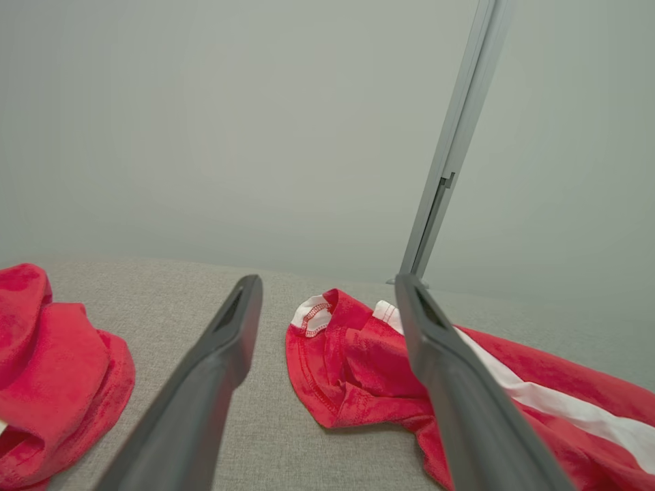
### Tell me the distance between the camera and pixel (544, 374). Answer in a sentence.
Its depth is about 0.273 m.

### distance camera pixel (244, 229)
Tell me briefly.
Around 0.706 m.

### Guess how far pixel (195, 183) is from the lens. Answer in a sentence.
I'd say 0.658 m.

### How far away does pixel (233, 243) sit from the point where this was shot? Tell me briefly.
Roughly 0.717 m from the viewpoint.

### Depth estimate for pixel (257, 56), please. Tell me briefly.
About 0.576 m.

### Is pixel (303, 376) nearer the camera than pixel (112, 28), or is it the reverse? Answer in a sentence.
Pixel (303, 376) is closer.

